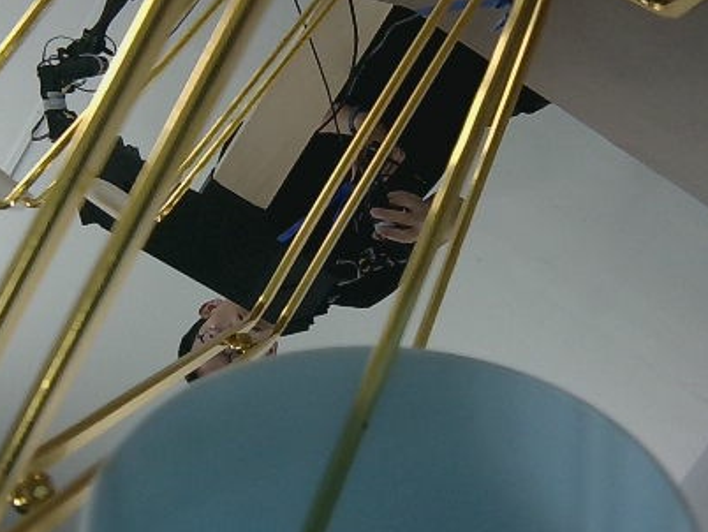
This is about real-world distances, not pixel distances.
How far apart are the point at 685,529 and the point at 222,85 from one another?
0.140 metres

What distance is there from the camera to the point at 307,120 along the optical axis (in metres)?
1.203

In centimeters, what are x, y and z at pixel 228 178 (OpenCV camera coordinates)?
(-18.9, -13.1, 121.4)

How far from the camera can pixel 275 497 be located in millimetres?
193

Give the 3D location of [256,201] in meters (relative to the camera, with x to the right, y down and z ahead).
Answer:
(-0.148, -0.098, 1.229)

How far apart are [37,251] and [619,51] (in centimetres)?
32.2

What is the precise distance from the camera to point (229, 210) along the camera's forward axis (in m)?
1.227

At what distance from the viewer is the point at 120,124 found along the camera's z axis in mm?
104

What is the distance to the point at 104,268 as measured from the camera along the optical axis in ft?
0.344

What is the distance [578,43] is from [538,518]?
0.881 feet

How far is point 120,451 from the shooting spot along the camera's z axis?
0.585 feet

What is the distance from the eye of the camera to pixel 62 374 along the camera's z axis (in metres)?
0.107

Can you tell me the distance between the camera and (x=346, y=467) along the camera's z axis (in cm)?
18.7

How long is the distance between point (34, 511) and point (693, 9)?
0.237m

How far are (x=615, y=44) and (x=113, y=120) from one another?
305 millimetres

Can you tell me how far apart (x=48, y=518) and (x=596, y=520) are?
0.118 m

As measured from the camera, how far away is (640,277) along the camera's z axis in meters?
2.698

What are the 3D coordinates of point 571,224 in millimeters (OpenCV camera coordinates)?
(688, -134, 2637)

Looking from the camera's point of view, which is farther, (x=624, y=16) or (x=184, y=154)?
(x=624, y=16)
